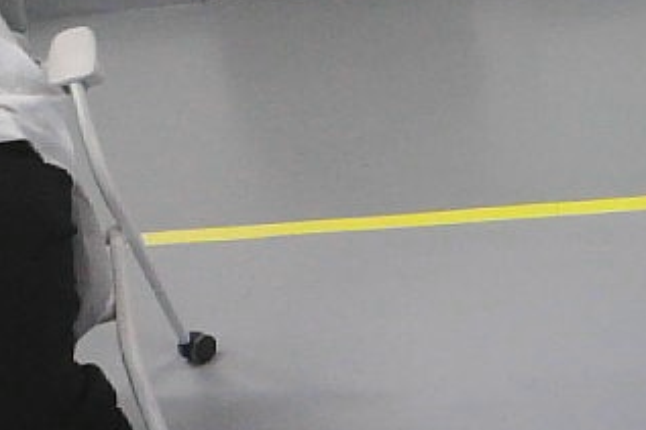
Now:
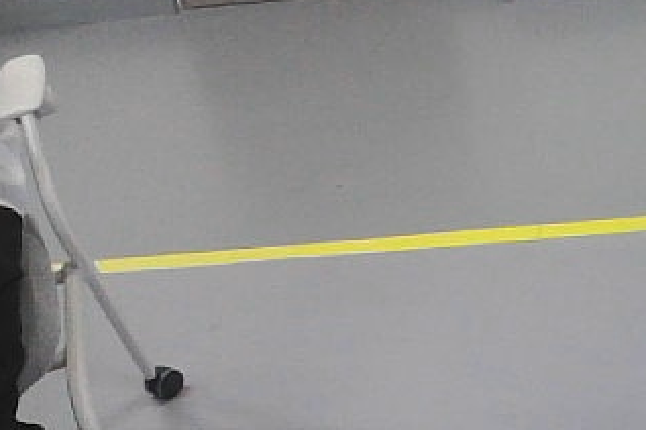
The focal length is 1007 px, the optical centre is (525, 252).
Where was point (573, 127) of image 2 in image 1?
[590, 111]
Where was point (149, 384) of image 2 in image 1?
[184, 348]
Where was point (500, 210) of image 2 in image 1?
[519, 189]
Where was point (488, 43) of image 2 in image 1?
[507, 31]
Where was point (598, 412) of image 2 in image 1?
[613, 377]
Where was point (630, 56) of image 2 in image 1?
out of view
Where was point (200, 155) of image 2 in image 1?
[228, 137]
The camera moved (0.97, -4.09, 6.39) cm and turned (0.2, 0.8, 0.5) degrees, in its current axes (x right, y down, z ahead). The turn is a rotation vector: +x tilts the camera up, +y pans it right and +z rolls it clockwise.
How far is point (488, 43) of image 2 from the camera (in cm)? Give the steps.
Match in image 1: (507, 31)
Lens distortion: small
With the camera's turn undone = (507, 31) rotated by (-0.2, -0.8, -0.5) degrees = (491, 35)
Shift in y = 35 - 43 = -8 px, too small to triangulate
Depth by eye: about 284.7 cm
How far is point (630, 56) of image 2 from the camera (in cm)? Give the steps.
Match in image 1: out of view, so can't triangulate
Depth by eye: about 264.2 cm
